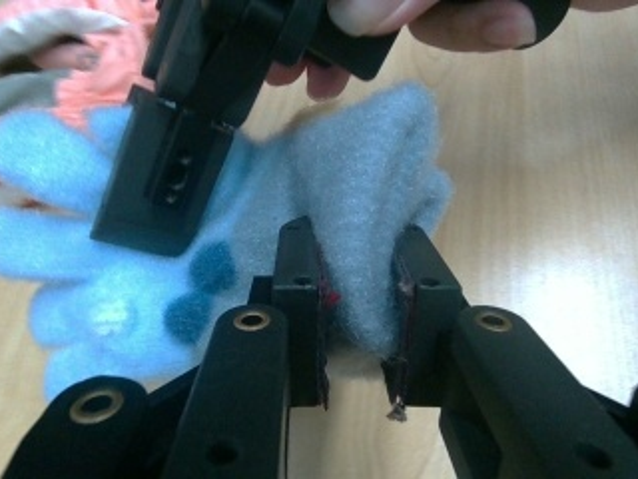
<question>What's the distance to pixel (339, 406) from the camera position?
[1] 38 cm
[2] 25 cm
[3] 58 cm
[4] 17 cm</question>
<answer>4</answer>
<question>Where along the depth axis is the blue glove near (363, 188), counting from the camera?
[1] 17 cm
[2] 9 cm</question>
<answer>2</answer>
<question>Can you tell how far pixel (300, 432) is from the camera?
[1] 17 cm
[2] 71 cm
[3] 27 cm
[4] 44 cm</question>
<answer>1</answer>
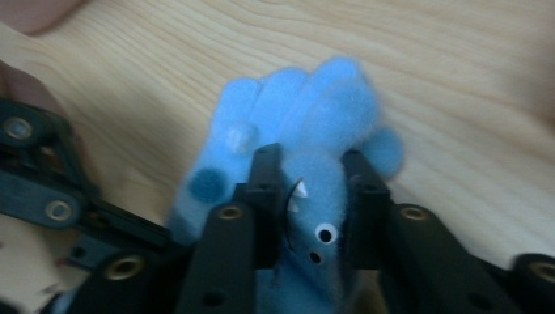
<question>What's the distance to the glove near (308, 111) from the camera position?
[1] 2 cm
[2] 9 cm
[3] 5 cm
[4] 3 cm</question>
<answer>2</answer>
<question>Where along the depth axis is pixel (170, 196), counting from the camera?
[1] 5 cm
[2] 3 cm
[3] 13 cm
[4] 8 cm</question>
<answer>3</answer>
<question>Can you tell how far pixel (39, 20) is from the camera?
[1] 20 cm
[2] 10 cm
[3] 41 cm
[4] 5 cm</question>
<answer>1</answer>
